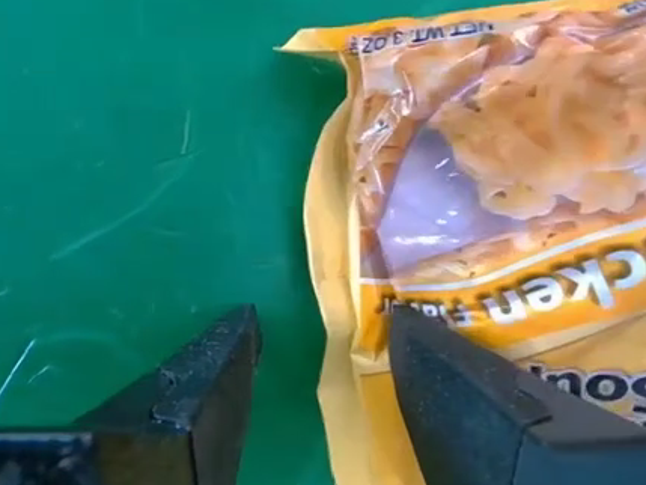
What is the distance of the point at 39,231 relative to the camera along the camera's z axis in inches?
3.91

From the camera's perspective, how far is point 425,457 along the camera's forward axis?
3.44 inches

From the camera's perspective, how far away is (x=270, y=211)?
106 mm

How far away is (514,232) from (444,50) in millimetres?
37

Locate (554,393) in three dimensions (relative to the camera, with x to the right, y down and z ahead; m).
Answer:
(0.031, 0.021, 0.069)

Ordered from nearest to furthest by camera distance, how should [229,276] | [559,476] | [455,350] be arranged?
[559,476] → [455,350] → [229,276]

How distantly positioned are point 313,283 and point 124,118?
55 millimetres

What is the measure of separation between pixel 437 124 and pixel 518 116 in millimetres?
14

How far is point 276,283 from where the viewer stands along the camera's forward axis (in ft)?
0.345

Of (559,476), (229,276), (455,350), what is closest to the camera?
(559,476)

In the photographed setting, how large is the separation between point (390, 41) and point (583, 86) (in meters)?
0.036

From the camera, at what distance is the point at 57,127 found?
10.1cm

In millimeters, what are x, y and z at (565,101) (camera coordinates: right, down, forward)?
(43, -25, 92)

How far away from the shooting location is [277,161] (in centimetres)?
10.6

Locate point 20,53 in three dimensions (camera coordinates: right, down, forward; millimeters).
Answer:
(-66, -41, 100)

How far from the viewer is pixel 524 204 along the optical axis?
0.301ft

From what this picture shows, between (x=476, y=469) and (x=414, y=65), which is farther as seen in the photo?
(x=414, y=65)

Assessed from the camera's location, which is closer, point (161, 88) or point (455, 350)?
point (455, 350)

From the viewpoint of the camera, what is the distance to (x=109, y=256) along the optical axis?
101mm

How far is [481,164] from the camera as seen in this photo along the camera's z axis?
9.3 cm

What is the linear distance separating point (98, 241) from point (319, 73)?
6.1cm
